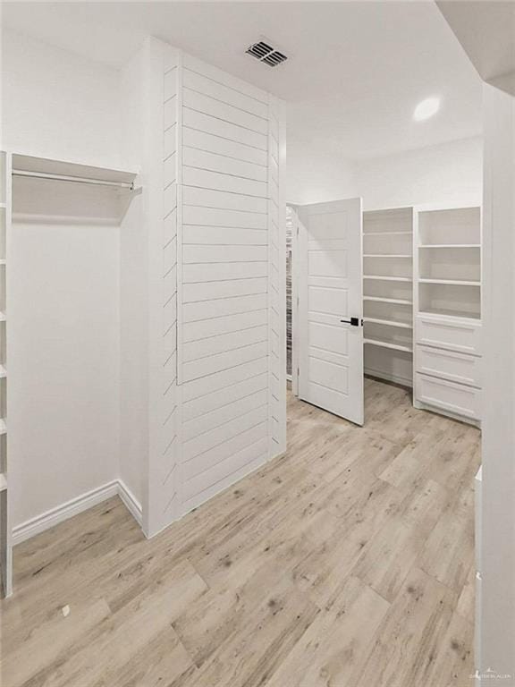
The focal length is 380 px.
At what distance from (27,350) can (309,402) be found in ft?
9.29

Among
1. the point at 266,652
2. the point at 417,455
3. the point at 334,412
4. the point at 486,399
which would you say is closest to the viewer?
the point at 486,399

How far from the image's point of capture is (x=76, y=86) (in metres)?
2.16

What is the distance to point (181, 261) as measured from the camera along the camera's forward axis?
225cm

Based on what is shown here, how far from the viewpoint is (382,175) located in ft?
15.2

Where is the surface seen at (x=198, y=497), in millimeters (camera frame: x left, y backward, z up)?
(385, -2502, -1013)

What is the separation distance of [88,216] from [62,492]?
1706 mm

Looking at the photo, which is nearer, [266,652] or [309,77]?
[266,652]

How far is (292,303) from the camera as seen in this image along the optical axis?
4285 mm

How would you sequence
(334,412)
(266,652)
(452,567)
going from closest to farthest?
(266,652), (452,567), (334,412)

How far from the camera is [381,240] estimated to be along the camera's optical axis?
191 inches

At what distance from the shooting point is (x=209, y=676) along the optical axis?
4.81 feet

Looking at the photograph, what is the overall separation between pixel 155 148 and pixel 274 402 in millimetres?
1903

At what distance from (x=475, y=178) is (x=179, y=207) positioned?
3.27m

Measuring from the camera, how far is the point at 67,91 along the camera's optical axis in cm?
212

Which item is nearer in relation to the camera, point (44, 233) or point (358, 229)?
point (44, 233)

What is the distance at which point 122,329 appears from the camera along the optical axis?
2.45 m

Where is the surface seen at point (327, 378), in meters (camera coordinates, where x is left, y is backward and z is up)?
(-0.72, -3.93, -0.36)

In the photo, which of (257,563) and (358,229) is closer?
(257,563)

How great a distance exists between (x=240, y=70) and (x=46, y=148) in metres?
1.25

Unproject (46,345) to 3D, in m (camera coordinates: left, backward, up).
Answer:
(1.23, -2.23, -0.01)

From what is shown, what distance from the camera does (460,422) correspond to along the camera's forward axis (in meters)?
3.70

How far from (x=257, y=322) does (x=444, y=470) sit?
5.94 ft
